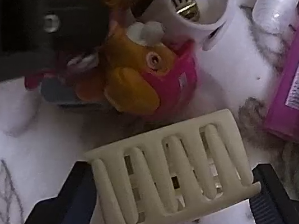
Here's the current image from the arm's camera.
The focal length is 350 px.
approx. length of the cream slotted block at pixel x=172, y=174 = 5.0 centimetres
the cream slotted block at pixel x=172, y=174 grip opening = 3.2 centimetres
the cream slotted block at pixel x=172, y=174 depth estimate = 10.7 centimetres
